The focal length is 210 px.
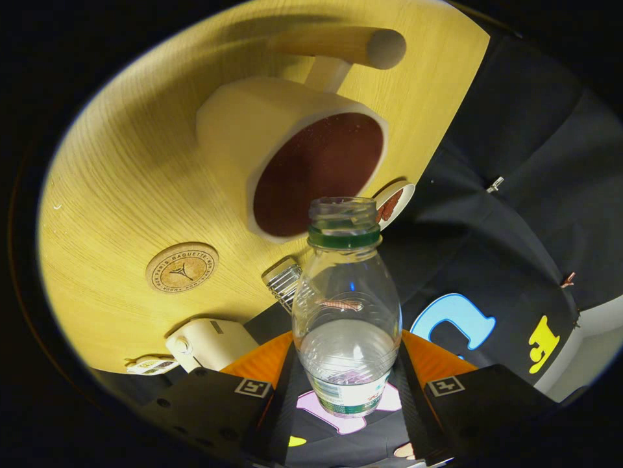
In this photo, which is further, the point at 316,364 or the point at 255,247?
the point at 255,247

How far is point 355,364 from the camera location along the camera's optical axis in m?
0.085

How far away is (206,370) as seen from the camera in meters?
0.070

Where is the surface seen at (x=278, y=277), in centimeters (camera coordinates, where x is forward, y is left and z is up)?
(36.1, 5.9, -8.5)

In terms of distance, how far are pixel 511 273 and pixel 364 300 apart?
922 mm

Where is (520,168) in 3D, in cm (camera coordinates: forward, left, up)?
(50.2, -82.3, 33.1)

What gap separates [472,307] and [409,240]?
0.364 metres

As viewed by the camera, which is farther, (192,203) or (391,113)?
(391,113)

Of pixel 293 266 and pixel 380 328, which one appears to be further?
pixel 293 266

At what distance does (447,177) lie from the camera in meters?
0.761

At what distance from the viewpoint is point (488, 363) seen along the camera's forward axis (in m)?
0.417

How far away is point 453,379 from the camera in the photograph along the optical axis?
52mm

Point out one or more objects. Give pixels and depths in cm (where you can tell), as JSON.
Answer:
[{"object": "clear plastic bottle", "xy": [348, 306]}, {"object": "yellow wooden table", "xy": [117, 175]}, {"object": "round cork coaster", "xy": [182, 267], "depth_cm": 20.5}, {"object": "cream cup", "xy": [292, 153]}, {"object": "wooden handle", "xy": [344, 45]}]

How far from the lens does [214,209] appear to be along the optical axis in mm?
191

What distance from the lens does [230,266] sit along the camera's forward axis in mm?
283

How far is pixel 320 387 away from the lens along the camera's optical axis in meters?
0.099

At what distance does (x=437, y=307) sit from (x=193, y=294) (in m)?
0.660

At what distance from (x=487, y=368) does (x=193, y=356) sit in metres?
0.367
